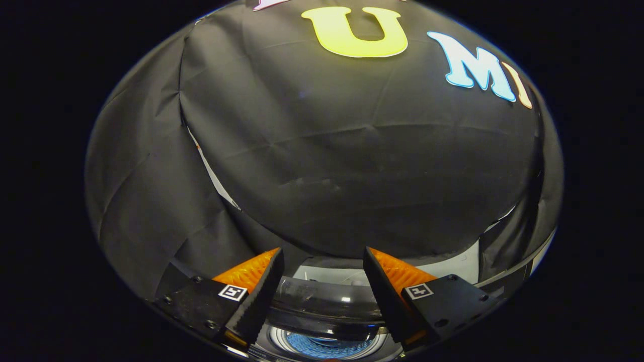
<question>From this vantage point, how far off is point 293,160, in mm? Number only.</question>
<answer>518</answer>
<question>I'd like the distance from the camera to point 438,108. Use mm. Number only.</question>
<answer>360</answer>
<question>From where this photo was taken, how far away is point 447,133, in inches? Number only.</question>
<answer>15.9</answer>
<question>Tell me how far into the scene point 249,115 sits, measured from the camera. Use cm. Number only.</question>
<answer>40.4</answer>
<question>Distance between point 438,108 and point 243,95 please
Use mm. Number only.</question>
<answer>600</answer>
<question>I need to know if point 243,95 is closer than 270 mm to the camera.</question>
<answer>Nope.</answer>
